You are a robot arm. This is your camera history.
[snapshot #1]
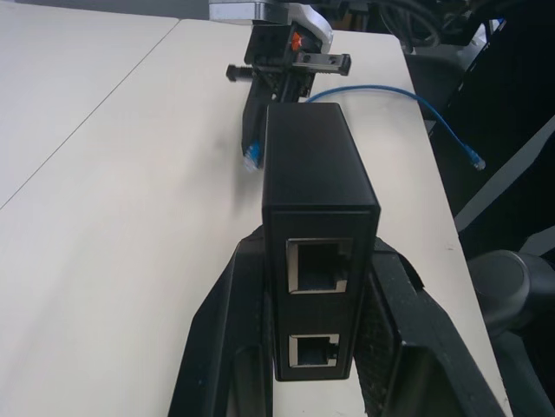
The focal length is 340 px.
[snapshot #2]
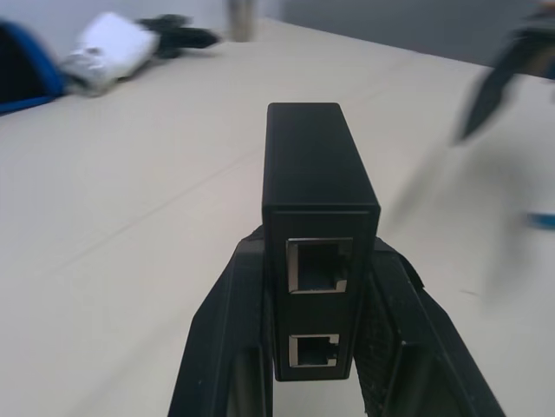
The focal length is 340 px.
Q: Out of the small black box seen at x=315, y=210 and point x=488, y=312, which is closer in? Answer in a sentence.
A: For the small black box seen at x=315, y=210 versus point x=488, y=312, closer to the camera is the small black box seen at x=315, y=210.
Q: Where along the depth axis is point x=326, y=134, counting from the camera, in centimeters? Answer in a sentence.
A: The camera depth at point x=326, y=134 is 8.2 cm.
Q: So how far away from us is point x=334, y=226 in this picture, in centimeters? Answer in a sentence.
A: From the lens, point x=334, y=226 is about 6.2 cm away.
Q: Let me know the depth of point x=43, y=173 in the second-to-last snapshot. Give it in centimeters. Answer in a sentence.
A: The estimated depth of point x=43, y=173 in the second-to-last snapshot from the camera is 31.1 cm.
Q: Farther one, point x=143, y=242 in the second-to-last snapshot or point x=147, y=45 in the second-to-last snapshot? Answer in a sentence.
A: Between point x=143, y=242 in the second-to-last snapshot and point x=147, y=45 in the second-to-last snapshot, the object deeper in the scene is point x=147, y=45 in the second-to-last snapshot.
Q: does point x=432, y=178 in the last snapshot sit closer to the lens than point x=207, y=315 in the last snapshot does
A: No.
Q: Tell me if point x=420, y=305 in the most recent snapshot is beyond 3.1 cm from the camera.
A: Yes.
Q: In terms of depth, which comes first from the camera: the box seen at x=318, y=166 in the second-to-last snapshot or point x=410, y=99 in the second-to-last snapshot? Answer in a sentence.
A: Of the two, the box seen at x=318, y=166 in the second-to-last snapshot and point x=410, y=99 in the second-to-last snapshot, the one nearest the camera is the box seen at x=318, y=166 in the second-to-last snapshot.
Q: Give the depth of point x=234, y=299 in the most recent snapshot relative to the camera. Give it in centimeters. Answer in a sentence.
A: In camera coordinates, point x=234, y=299 in the most recent snapshot has a depth of 6.4 cm.
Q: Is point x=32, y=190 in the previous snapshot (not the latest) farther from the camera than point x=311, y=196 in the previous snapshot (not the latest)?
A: Yes.
